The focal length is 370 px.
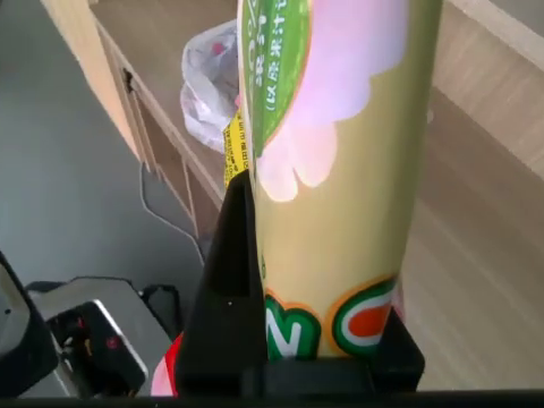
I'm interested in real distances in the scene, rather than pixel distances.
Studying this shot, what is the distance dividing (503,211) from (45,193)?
1366 mm

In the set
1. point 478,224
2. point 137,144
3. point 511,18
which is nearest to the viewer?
point 511,18

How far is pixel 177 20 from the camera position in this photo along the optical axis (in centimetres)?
75.1

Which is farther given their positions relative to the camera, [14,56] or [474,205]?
[14,56]

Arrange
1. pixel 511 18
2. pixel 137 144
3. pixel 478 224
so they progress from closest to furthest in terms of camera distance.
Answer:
pixel 511 18 → pixel 478 224 → pixel 137 144

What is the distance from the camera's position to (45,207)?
1261mm

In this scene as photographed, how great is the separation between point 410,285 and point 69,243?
1.11 m

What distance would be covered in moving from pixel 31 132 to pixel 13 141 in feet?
0.25

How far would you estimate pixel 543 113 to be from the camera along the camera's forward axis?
1.835 ft

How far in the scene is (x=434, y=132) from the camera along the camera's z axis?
0.68 m

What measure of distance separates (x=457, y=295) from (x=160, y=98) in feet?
1.93

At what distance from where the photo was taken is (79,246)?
121.8cm

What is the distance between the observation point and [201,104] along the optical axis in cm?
59.8

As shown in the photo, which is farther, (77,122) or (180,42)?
(77,122)

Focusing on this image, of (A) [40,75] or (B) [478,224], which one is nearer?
(B) [478,224]

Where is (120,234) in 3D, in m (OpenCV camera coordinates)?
(-0.522, 0.104, 1.241)

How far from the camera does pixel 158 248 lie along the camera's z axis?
1.23 m

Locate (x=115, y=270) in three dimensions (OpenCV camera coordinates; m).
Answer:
(-0.524, 0.222, 1.198)

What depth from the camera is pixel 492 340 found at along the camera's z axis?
1.807ft

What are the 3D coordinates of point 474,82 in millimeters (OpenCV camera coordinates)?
(326, -198, 627)

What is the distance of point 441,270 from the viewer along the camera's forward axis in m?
0.59

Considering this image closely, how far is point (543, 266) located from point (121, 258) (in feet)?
3.63

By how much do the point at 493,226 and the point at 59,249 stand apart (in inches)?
48.68
